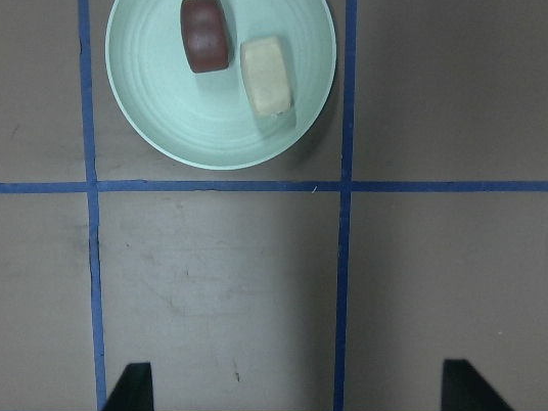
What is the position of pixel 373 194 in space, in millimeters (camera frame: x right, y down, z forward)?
(96, -10, 458)

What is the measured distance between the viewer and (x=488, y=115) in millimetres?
449

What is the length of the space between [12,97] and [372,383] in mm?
450

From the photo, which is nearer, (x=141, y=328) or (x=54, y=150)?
(x=54, y=150)

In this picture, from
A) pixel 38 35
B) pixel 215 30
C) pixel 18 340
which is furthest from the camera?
pixel 18 340

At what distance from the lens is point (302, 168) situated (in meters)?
0.451

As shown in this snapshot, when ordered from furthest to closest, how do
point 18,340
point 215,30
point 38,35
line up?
point 18,340
point 38,35
point 215,30

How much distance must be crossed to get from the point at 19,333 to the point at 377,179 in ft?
1.269

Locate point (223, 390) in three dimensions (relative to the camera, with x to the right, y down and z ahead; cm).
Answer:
(-5.2, 18.9, 48.5)

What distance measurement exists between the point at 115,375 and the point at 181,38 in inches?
13.35

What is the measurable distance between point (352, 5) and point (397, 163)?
15.0 centimetres

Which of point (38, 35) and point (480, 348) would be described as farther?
point (480, 348)

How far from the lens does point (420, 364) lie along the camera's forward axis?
488 mm

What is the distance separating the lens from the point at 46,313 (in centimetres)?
46.6

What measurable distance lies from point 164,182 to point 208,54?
0.420 feet

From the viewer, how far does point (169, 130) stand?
0.434 m

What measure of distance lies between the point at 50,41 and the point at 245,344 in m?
0.343

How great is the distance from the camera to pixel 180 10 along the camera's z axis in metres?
0.421

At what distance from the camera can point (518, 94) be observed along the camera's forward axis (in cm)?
44.7

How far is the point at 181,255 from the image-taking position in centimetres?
46.1

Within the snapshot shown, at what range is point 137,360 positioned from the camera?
0.477 metres

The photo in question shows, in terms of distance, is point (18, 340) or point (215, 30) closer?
point (215, 30)

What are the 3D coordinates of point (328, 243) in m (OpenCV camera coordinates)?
(0.053, 0.037, 0.464)
